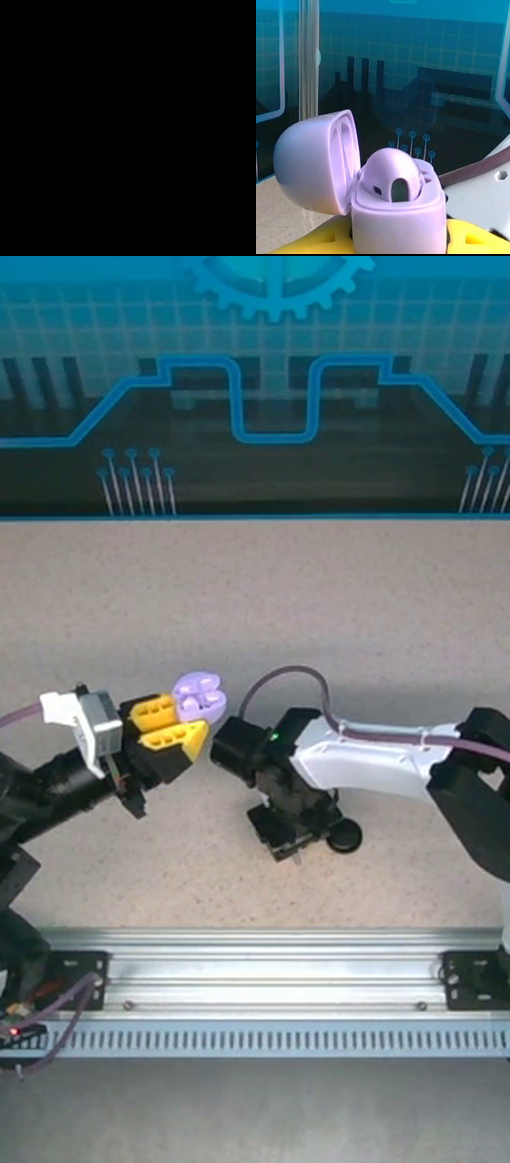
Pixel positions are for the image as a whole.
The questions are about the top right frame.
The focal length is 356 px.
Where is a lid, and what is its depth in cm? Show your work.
Location: (317, 162)
Opposite edges: (310, 118), (324, 213)
Size in the image = √((324 − 310)² + (213 − 118)²) = 96 px
Actual size ≈ 2.1 cm
Depth = focal length × actual size / size in the image = 356 × 2.1 / 96 = 7.8 cm
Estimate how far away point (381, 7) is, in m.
0.838
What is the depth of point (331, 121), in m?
0.079
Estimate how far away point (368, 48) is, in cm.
87.6
